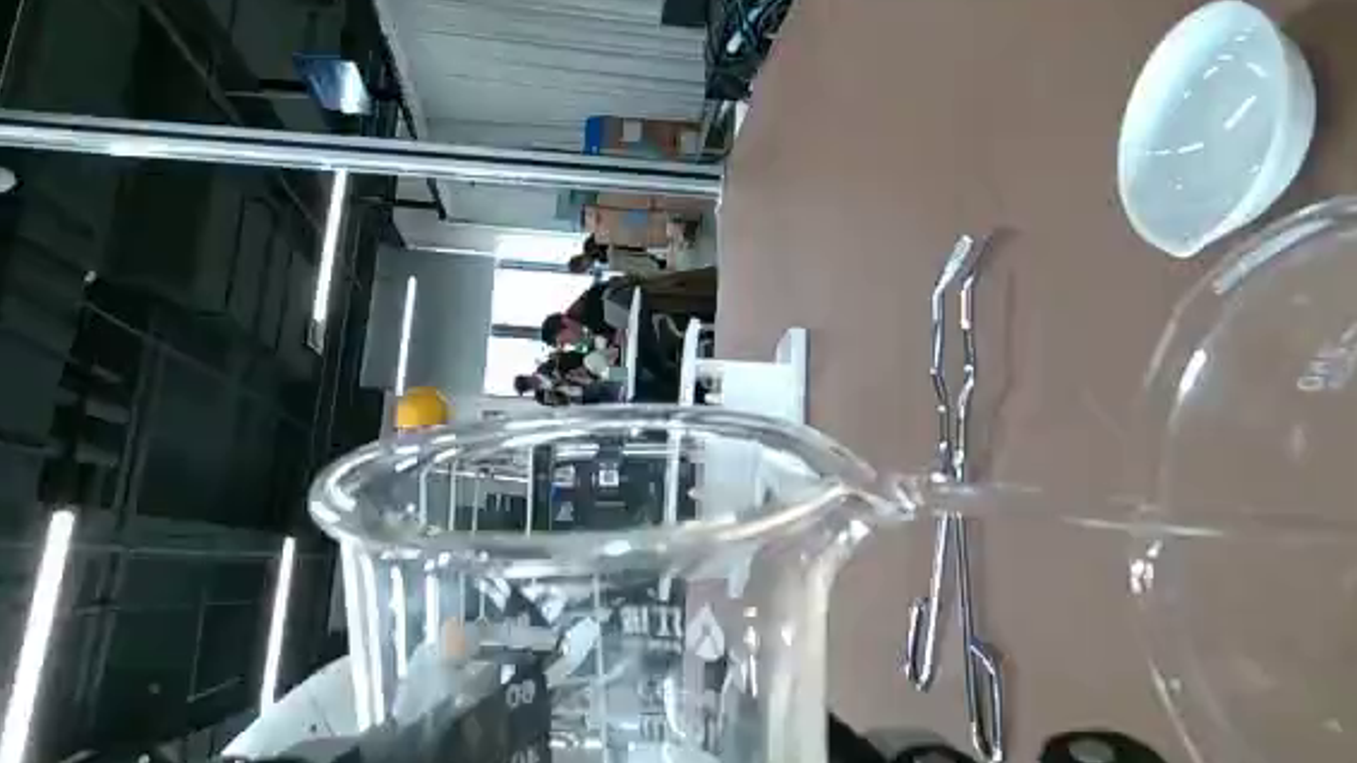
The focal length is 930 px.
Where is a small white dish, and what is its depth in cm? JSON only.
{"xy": [1216, 135], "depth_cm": 25.1}
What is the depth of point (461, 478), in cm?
13.4
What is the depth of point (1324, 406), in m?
0.228
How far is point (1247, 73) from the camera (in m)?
0.238
